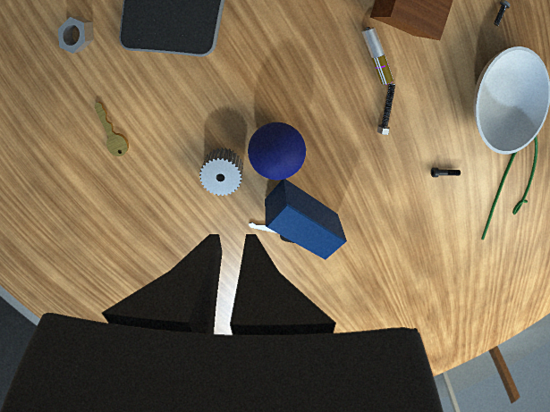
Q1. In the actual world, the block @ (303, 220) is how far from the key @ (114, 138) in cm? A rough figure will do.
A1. ~17 cm

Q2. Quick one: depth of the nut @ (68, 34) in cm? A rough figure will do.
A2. ~16 cm

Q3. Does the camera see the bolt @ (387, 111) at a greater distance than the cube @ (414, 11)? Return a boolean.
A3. True

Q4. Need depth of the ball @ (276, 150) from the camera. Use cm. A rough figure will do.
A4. ~19 cm

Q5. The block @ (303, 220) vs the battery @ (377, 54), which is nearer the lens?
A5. The battery

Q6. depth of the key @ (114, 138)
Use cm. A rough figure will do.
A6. ~22 cm

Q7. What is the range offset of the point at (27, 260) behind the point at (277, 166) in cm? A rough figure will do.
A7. ~11 cm

